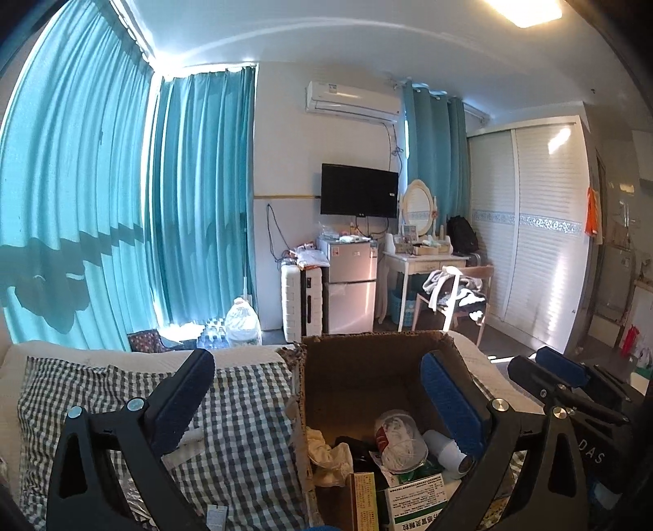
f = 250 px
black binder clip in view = No
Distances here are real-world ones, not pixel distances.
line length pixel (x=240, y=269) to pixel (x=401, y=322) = 1.5m
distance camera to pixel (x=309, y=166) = 2.0m
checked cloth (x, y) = (x=245, y=408)
